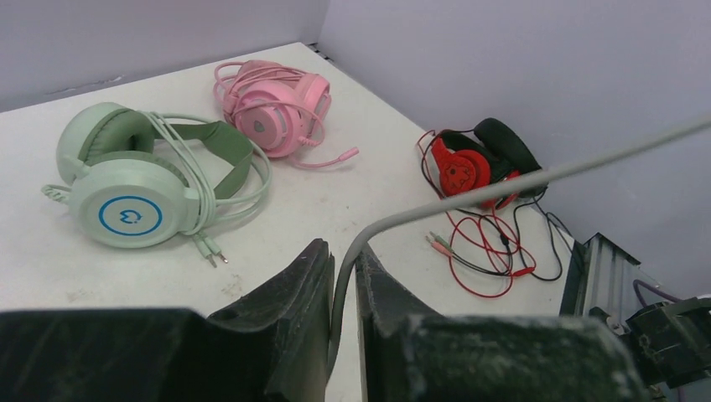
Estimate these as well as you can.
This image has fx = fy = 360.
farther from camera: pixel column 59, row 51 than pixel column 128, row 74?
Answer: no
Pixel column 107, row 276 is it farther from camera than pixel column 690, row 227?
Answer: no
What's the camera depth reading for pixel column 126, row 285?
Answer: I'd say 349 mm.
